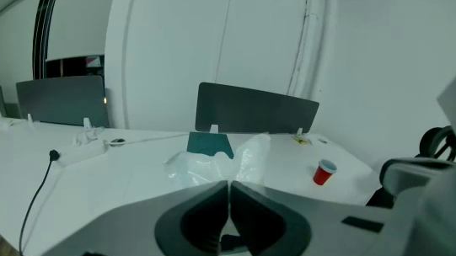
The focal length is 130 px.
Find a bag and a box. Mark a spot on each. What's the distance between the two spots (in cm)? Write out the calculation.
Bag: pixel (211, 164), depth ~ 12.3 cm
Box: pixel (210, 144), depth ~ 43.8 cm
Offset across the image ~ 6.3 cm
Depth offset = 43.8 - 12.3 = 31.5 cm
Distance = sqrt(offset across the image**2 + depth offset**2) = sqrt(6.3**2 + 31.5**2) = 32.1 cm
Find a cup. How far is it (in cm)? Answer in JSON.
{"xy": [324, 173], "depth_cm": 38.1}
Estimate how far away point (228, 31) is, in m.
0.57
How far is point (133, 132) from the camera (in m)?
0.51
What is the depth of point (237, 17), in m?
0.55
